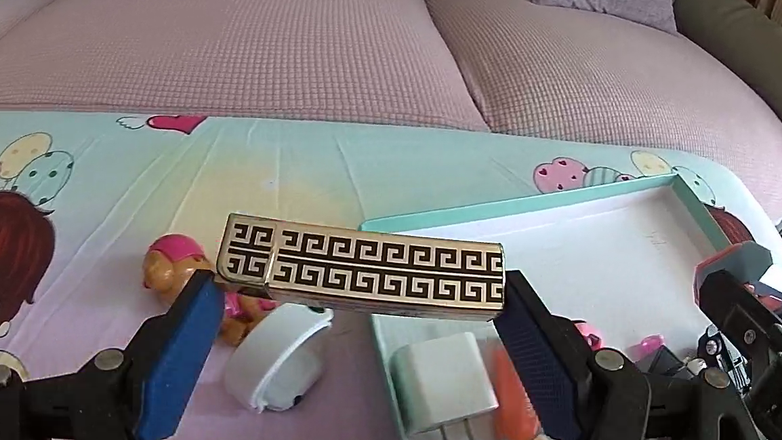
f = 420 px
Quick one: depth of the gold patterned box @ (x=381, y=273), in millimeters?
104 millimeters
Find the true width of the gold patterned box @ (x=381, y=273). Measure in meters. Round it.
0.02 meters
